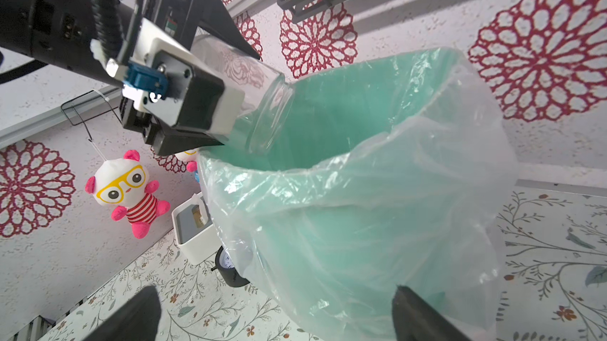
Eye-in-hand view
How far off is the bin liner seen at x=363, y=207 from the fingertips in each gripper direction?
Right by 1.8 inches, up by 0.5 inches, forward by 1.7 inches
